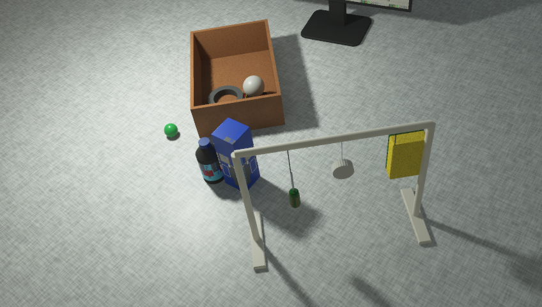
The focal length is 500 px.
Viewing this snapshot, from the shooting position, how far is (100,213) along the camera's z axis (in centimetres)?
136.2

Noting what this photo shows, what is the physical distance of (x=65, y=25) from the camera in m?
2.00

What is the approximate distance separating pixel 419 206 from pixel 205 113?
638 millimetres

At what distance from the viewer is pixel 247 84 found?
4.949ft

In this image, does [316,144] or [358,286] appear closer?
[316,144]

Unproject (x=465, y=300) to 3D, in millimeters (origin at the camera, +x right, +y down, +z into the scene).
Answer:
(422, 318, 1088)

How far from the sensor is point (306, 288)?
1.15 meters

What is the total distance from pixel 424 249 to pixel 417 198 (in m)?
0.12

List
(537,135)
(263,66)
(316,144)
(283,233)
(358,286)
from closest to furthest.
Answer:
1. (316,144)
2. (358,286)
3. (283,233)
4. (537,135)
5. (263,66)

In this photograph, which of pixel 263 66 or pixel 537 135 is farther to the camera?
pixel 263 66

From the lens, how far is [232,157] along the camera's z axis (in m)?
1.00

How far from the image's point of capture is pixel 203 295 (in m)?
1.17

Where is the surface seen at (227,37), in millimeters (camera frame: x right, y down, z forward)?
(-147, -390, 1688)

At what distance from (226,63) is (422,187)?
33.72 inches

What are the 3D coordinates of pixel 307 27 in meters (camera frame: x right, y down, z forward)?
(0.131, -0.451, 1.793)

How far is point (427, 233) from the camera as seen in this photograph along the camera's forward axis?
1.19 m

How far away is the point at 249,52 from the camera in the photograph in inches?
68.61

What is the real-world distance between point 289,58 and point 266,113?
0.33 m

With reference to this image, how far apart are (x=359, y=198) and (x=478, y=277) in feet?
1.09

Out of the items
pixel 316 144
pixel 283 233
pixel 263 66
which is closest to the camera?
pixel 316 144

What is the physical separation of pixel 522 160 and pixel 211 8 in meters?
1.25

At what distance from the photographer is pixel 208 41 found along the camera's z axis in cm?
169.3
